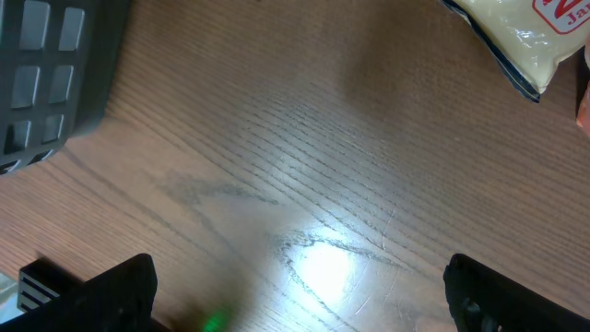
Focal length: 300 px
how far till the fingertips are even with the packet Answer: Roughly 7.4 cm
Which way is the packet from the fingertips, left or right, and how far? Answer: Right by 10.5 cm
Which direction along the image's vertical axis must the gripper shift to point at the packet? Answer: Up
